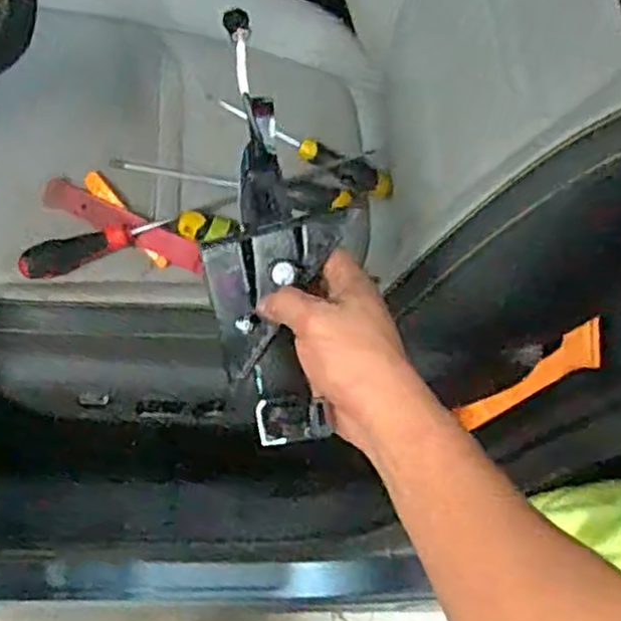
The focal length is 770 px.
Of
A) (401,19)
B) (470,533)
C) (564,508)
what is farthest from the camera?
(401,19)

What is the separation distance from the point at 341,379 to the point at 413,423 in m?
0.05

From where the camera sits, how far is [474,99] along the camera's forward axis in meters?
0.72

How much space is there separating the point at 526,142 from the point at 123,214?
412 millimetres

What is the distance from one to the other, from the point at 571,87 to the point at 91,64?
1.588 ft

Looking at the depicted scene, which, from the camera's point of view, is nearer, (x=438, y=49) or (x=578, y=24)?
(x=578, y=24)

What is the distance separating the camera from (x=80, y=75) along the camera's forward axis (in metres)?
0.80

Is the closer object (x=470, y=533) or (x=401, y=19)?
(x=470, y=533)

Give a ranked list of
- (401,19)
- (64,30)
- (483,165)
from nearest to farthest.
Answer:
(483,165) < (64,30) < (401,19)

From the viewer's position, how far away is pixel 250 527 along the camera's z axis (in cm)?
95.0

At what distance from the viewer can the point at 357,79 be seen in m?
0.94

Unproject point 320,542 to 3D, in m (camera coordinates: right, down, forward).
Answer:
(0.010, 0.275, 0.928)

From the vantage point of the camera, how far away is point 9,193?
2.582ft

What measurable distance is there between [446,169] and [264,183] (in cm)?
28.7

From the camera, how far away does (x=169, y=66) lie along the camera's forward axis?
916 mm

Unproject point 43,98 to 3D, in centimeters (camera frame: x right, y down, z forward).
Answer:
(-28.2, -22.4, 79.5)

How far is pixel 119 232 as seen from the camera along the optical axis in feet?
2.50

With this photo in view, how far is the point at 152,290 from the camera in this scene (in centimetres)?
81.2

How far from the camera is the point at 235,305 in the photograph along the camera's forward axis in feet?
1.65

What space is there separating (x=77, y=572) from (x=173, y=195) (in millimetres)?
479

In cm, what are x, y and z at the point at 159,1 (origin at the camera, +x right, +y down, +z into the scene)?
(-18.2, -37.1, 90.9)

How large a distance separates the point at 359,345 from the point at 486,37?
404 mm

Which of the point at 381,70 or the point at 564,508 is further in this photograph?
the point at 381,70
